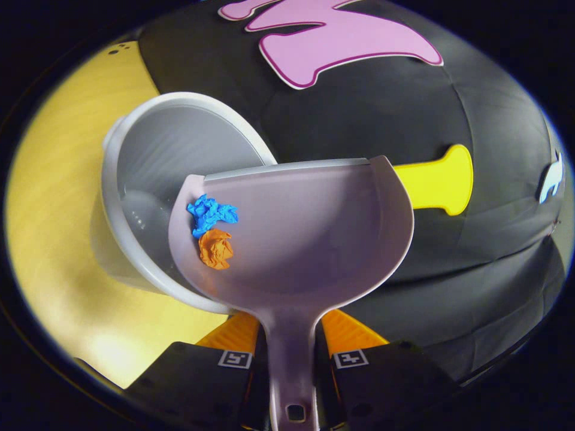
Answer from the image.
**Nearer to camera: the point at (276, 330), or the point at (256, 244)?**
the point at (276, 330)

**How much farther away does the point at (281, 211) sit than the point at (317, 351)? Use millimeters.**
approx. 100 mm

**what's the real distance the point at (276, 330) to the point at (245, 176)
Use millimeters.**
approx. 153 mm

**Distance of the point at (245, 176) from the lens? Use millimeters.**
approx. 181 mm

